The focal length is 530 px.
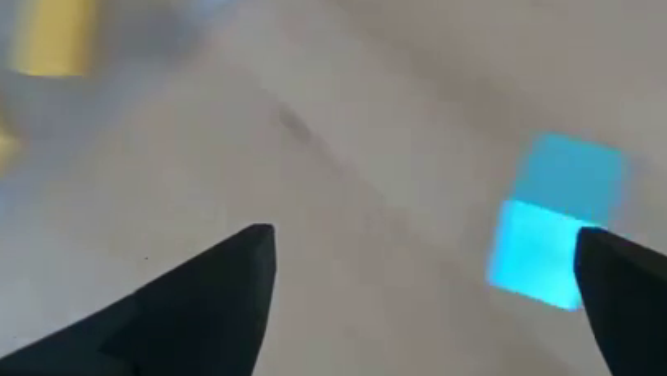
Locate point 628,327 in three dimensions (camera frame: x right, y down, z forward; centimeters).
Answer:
(4.9, 2.3, 8.6)

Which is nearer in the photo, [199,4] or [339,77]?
[339,77]

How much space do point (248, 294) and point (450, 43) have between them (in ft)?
0.528

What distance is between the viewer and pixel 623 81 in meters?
0.185

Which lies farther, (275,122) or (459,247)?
(275,122)

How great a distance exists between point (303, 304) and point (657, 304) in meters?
0.165

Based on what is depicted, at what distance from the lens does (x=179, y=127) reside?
27.3 centimetres

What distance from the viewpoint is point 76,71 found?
30.3cm

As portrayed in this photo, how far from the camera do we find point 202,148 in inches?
10.42

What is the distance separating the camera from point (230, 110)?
0.856 ft

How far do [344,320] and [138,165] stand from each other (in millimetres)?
137

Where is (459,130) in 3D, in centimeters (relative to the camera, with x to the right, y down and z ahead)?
(5.1, -2.3, 21.0)

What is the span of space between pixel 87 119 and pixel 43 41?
0.189 ft

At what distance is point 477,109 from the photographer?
0.683 feet

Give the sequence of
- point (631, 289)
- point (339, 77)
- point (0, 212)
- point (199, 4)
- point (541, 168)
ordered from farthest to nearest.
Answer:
1. point (0, 212)
2. point (199, 4)
3. point (339, 77)
4. point (541, 168)
5. point (631, 289)

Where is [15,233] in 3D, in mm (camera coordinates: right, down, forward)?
(-175, 25, 312)

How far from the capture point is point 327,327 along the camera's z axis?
22.2 cm

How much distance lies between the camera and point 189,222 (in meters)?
0.261

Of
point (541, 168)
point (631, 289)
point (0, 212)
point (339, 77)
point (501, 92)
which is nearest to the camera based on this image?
point (631, 289)

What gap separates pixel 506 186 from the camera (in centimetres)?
19.9

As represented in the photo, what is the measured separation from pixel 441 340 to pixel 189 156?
0.485ft

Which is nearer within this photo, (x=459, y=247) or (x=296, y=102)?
(x=459, y=247)
